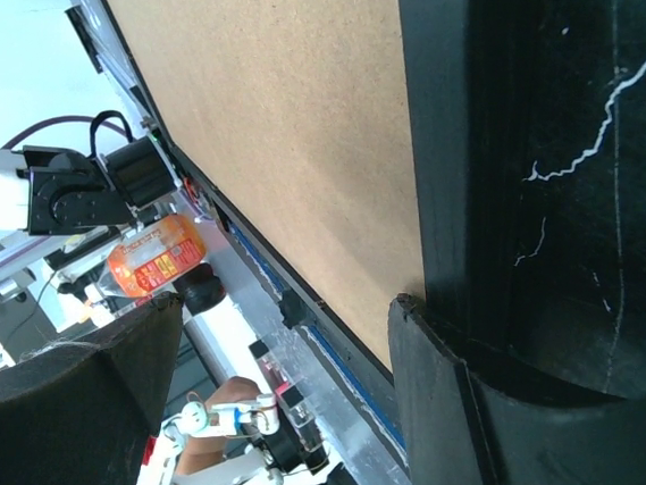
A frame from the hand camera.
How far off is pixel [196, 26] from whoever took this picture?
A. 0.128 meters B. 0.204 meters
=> B
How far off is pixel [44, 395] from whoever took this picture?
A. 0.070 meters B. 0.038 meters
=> A
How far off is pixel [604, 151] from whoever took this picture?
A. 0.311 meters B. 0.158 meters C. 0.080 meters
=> C
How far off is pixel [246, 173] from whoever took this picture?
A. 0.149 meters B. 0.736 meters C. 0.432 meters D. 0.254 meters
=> D
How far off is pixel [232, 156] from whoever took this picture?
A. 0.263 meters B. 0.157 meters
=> A
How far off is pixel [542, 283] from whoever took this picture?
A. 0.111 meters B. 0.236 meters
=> A
